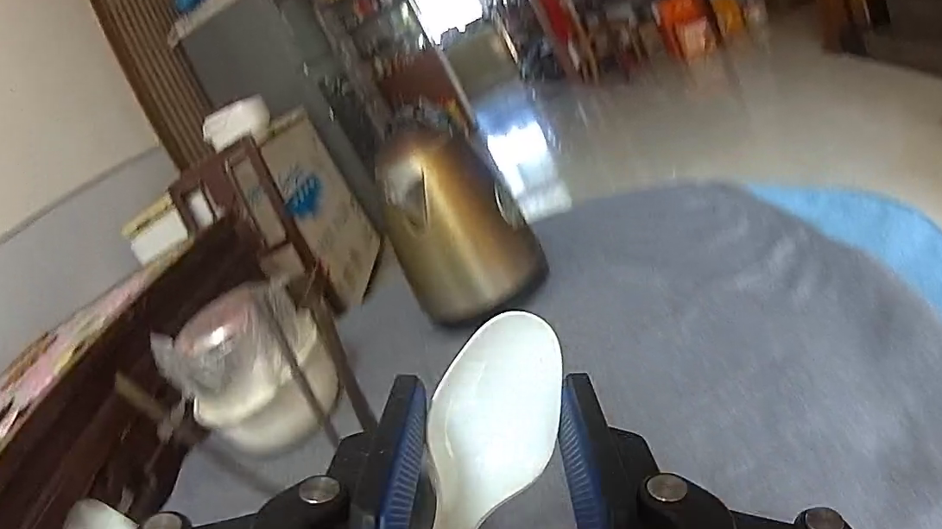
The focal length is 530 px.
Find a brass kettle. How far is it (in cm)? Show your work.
Location: (469, 253)
Opposite edges: (395, 251), (506, 186)
Size in the image = sqrt((506 - 395)**2 + (251 - 186)**2) = 129 px
Actual size ~ 13.5 cm
Distance = focal length * actual size / size in the image = 530 * 13.5 / 129 = 55.5 cm
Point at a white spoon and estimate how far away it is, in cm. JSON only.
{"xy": [493, 417], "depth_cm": 12.4}
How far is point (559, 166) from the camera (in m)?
2.75
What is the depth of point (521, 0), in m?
4.33
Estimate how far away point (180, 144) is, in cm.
234.9
